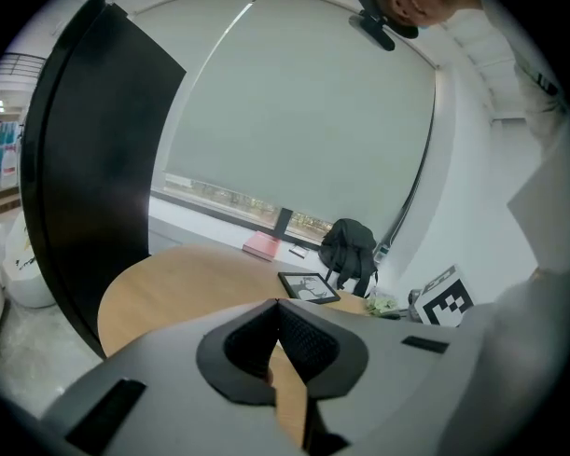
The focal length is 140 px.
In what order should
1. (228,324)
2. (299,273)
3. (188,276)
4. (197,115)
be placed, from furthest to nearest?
(197,115)
(299,273)
(188,276)
(228,324)

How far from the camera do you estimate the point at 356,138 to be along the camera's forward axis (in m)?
0.755

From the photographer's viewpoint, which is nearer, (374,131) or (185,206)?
(374,131)

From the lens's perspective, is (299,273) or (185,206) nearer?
(299,273)

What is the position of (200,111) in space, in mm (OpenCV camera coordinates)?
(-482, -689, 600)

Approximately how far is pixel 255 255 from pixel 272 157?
21.55 inches

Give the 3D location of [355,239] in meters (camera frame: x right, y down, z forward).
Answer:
(0.443, 0.068, 0.831)

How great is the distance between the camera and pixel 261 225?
967mm

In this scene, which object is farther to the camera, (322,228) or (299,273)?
(322,228)

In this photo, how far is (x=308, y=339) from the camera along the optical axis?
0.228 feet

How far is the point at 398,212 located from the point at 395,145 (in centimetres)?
50.1

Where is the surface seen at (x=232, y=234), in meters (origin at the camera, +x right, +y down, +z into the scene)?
(-0.306, 0.038, 0.790)

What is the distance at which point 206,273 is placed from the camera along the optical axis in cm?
36.0

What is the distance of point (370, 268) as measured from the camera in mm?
798

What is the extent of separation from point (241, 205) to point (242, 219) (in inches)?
6.27

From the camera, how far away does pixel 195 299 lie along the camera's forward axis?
0.877 feet

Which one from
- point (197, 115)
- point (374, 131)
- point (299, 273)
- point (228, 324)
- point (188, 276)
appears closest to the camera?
point (228, 324)

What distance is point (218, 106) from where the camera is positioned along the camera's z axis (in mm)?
609

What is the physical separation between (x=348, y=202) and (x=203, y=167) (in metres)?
0.926

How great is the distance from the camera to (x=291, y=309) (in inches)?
3.45

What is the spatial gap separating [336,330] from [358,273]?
2.843 ft

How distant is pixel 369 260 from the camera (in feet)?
2.682

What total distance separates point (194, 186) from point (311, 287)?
3.652 feet
